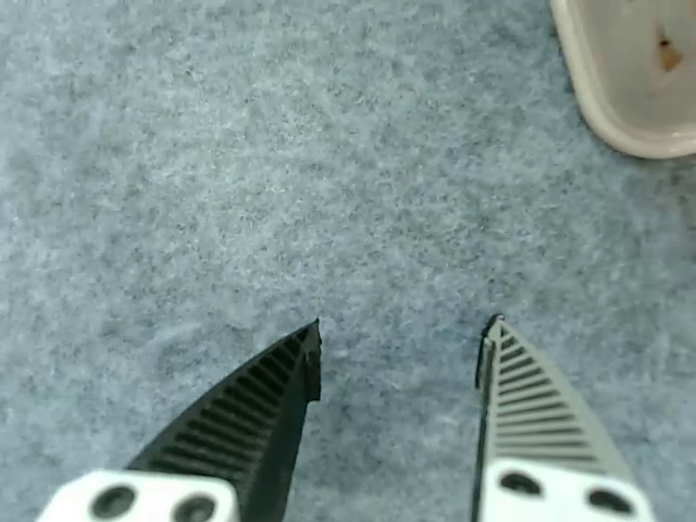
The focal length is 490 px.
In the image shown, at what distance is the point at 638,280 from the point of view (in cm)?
11.7

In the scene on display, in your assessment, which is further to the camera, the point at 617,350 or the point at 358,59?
the point at 358,59

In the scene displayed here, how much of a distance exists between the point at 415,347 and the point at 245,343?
4.5 centimetres

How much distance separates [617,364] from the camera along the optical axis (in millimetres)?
115

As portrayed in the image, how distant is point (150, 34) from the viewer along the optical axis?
14.8 cm

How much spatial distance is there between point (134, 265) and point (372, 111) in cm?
8.0

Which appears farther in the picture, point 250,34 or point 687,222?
point 250,34

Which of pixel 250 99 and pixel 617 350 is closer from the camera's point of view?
pixel 617 350

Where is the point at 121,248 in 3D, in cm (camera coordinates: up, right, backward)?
(0.3, -6.5, -14.2)

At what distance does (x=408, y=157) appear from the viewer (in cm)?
13.0

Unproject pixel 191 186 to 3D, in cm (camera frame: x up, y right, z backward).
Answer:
(2.1, -4.4, -14.0)

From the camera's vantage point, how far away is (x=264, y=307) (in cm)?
13.2

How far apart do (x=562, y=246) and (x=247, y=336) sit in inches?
3.30

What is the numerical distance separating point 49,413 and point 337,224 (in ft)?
0.323

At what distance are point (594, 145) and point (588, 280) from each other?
0.034 m

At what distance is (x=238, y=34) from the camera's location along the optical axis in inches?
5.63

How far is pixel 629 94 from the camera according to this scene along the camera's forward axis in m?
0.115

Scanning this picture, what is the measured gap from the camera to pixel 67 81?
15.2 cm

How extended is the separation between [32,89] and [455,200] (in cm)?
13.4

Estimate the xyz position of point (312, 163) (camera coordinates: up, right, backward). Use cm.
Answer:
(2.6, -0.9, -13.5)

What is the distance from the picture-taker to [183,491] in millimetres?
71
